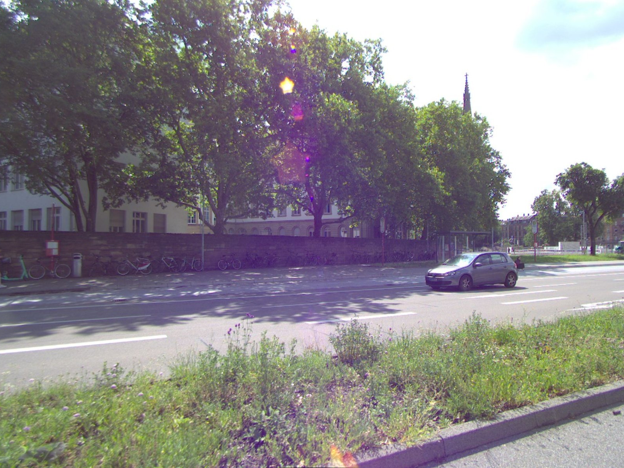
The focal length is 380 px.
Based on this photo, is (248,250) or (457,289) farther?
(248,250)

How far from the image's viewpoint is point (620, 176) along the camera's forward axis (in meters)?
43.6

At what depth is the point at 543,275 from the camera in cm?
2048

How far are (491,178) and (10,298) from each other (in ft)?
150

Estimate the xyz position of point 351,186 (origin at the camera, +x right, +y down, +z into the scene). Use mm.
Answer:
(2909, -3309, 27935)

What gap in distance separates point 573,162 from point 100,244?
1965 inches

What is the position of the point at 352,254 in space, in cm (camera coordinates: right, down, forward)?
(360, 172, 3365)

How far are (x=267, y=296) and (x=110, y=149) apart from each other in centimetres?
980

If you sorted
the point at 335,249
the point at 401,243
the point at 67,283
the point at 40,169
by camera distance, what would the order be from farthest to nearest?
the point at 401,243 > the point at 335,249 > the point at 40,169 > the point at 67,283

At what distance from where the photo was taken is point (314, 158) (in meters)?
24.8

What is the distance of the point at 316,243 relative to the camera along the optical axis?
100.0 ft

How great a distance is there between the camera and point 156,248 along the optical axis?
72.7 feet

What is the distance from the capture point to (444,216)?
43.1 m

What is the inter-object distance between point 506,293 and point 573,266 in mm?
19804

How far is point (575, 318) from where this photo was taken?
22.1ft

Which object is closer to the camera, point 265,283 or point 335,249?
point 265,283

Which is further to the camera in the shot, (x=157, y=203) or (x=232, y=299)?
(x=157, y=203)

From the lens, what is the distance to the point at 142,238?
856 inches

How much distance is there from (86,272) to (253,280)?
862 cm

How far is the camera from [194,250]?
23485 mm

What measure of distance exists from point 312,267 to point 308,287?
8.34m

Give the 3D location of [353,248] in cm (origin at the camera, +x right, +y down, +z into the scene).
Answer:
(361, 119, 3366)

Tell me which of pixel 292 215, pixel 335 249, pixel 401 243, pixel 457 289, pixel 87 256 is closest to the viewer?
pixel 457 289
